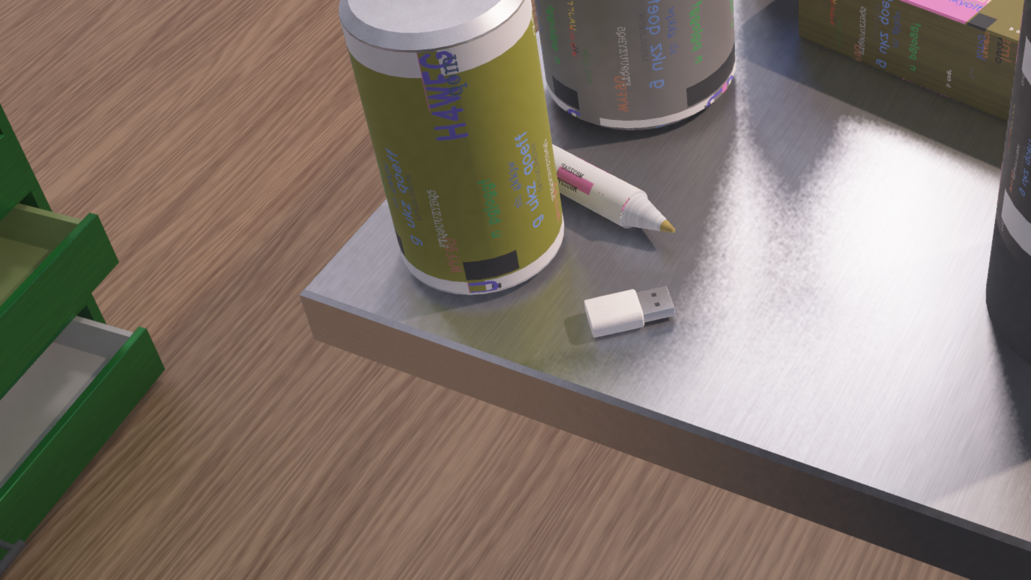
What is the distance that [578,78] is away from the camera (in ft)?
1.956

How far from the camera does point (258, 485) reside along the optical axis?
1.643 meters

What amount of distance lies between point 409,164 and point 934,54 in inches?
9.17

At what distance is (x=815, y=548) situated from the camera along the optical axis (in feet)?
4.861

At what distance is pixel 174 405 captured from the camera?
175.1 centimetres

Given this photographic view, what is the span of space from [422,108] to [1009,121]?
19.3 centimetres

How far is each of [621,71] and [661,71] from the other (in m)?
0.017

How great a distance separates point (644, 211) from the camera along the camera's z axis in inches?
21.86

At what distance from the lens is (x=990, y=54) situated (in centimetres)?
56.9

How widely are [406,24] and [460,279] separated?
110 millimetres

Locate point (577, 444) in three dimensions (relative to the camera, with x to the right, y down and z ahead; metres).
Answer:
(0.071, 0.176, 1.623)

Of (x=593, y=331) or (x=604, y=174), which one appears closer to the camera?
(x=593, y=331)

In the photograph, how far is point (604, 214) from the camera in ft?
1.856

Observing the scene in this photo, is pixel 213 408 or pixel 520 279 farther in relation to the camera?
pixel 213 408

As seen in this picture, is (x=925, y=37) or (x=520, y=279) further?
(x=925, y=37)

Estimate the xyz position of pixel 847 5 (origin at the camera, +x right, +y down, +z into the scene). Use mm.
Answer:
(142, -122, 610)

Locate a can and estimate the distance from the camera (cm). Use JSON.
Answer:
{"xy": [459, 137], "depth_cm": 49.4}

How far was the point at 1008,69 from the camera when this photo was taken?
0.566 m
